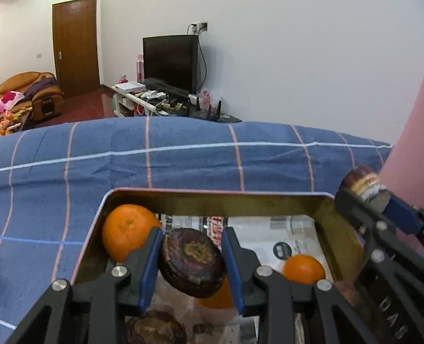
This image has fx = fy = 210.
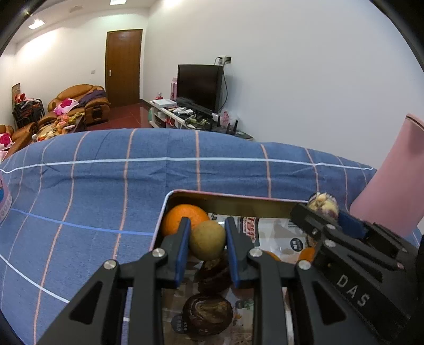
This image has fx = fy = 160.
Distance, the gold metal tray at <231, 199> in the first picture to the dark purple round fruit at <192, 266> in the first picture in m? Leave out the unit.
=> 0.081
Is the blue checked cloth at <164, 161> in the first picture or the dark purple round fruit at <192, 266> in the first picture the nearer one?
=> dark purple round fruit
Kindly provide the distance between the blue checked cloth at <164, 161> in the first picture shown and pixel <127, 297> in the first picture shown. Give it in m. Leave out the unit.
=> 0.145
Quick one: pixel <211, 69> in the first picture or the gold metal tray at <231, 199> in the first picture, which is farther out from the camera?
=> pixel <211, 69> in the first picture
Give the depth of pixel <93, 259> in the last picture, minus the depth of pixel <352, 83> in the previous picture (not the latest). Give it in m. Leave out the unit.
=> -0.597
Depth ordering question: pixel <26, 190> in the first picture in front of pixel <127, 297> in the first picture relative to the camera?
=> No
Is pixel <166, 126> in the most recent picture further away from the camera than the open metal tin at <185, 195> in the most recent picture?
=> Yes
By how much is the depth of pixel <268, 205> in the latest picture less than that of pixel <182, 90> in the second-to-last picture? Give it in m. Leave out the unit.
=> 1.276
